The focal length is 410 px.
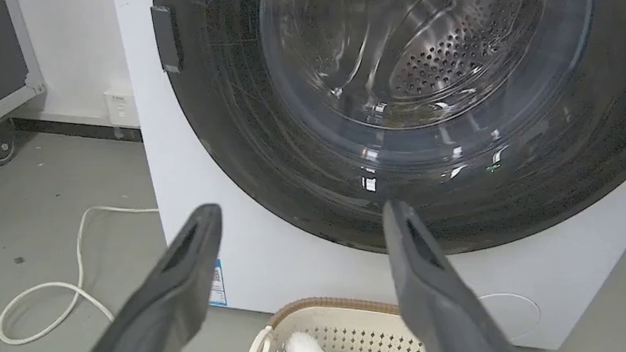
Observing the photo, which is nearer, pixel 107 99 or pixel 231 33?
pixel 231 33

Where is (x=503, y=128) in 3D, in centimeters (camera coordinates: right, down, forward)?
(20.5, -5.1, 44.0)

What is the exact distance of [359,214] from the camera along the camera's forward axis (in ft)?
1.523

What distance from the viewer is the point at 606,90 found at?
355 mm

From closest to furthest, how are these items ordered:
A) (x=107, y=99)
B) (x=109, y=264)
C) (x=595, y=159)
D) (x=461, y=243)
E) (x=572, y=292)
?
1. (x=595, y=159)
2. (x=461, y=243)
3. (x=572, y=292)
4. (x=109, y=264)
5. (x=107, y=99)

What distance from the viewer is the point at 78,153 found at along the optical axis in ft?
3.756

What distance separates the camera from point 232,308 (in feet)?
2.273

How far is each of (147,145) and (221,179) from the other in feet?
0.321

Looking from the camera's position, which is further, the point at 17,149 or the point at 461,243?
the point at 17,149

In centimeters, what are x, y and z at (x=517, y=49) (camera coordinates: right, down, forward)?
(20.7, -12.7, 41.3)

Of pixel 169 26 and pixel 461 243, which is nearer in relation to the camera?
pixel 169 26

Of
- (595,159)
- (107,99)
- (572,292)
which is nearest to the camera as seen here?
(595,159)

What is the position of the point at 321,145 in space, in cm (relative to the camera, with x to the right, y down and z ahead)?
(1.0, -3.5, 47.8)

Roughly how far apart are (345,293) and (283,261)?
0.105 m

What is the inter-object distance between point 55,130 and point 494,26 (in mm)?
1258

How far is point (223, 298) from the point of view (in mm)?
647

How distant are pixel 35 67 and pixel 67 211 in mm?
454

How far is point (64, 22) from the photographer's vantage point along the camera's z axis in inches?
40.79

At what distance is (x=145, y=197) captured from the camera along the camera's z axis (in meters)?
0.962

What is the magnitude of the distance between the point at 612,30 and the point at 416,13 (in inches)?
6.72

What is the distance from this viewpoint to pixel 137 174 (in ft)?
3.456

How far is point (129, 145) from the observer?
1.178 meters

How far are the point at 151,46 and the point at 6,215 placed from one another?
0.749 metres
